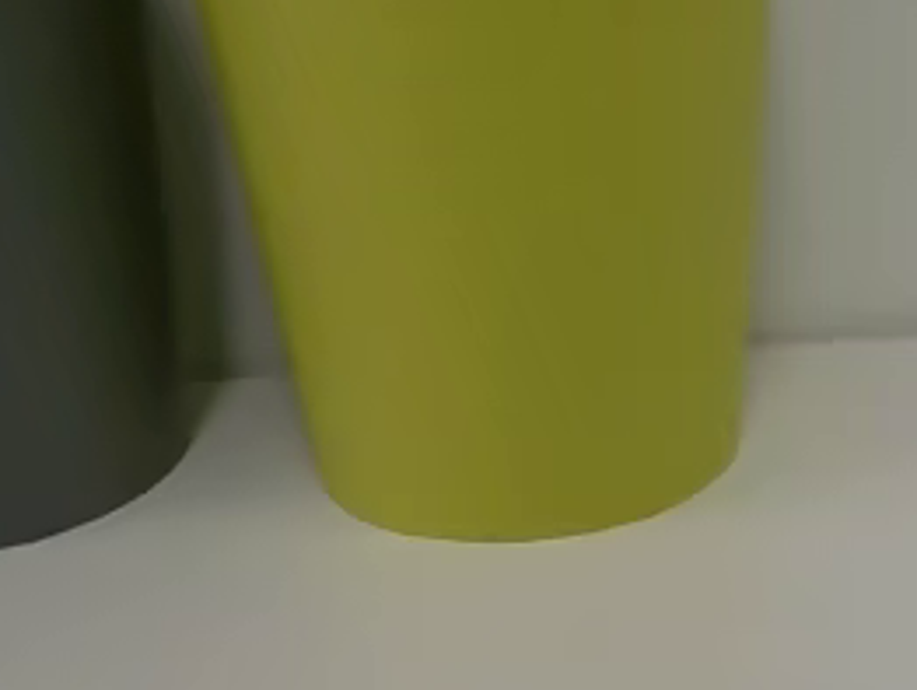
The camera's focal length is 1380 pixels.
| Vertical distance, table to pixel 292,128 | 14.2 cm |
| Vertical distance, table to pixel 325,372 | 5.5 cm |
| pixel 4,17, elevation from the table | 18.5 cm |
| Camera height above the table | 21.3 cm |
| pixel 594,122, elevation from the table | 13.5 cm |
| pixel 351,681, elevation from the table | 0.0 cm |
